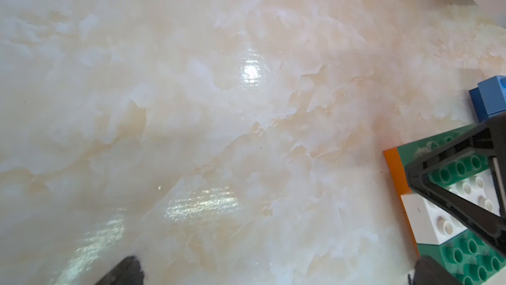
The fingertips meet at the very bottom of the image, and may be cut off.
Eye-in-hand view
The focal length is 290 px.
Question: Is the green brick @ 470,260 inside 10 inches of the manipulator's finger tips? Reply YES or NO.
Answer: YES

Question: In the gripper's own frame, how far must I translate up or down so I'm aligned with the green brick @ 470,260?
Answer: down 3.2 inches

